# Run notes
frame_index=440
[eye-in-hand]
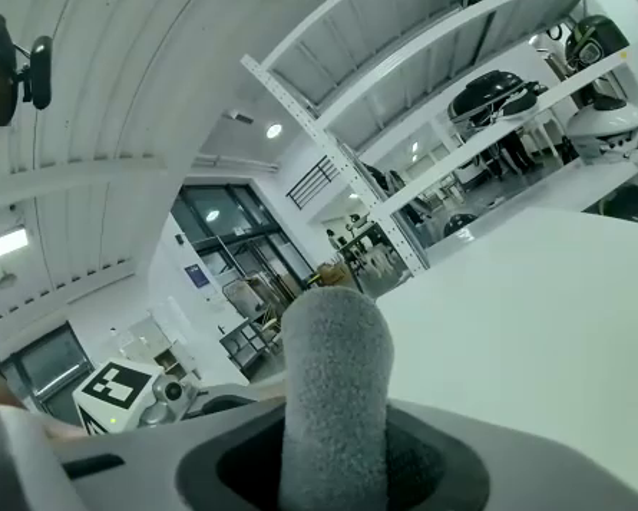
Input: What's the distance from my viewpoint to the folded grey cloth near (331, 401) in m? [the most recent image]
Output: Approximately 0.06 meters.
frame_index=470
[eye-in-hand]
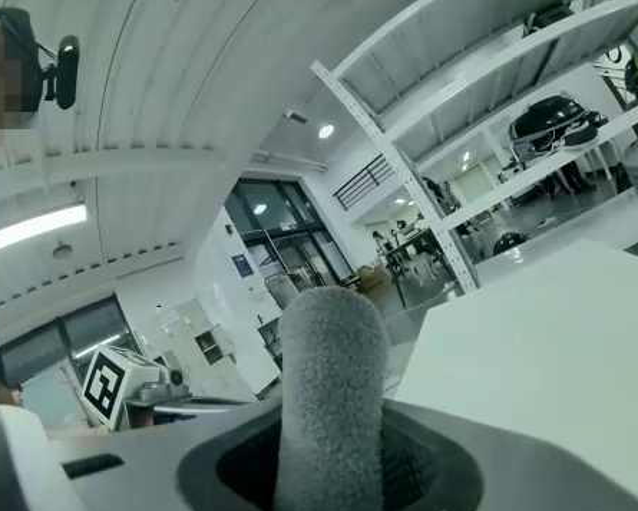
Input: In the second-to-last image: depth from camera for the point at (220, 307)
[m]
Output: Approximately 3.57 meters.
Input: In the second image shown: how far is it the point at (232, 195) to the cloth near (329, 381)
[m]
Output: Approximately 5.74 meters.
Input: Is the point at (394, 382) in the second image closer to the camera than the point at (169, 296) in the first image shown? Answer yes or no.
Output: Yes.
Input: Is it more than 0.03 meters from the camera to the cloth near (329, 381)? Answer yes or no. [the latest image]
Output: Yes.
